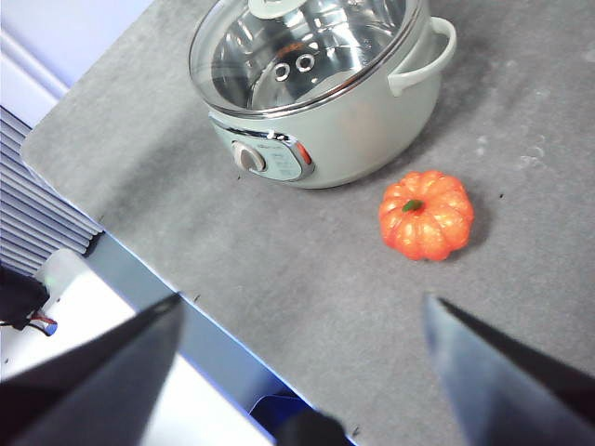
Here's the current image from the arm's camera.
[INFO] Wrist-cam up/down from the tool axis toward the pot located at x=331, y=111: up
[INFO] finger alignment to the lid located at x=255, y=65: left 6.0 centimetres / up 6.5 centimetres
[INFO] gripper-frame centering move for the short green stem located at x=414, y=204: right 9.5 centimetres / down 4.5 centimetres
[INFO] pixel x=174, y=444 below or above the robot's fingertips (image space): below
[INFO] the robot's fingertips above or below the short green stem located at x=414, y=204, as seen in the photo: below
